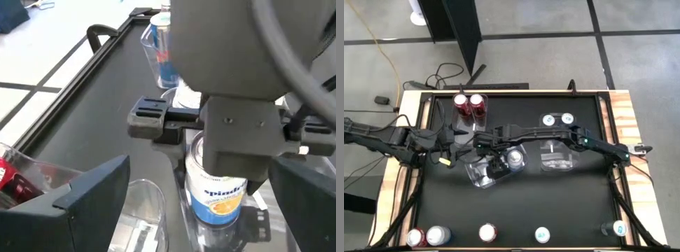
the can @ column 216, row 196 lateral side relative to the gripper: right
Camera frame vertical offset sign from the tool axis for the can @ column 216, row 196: down
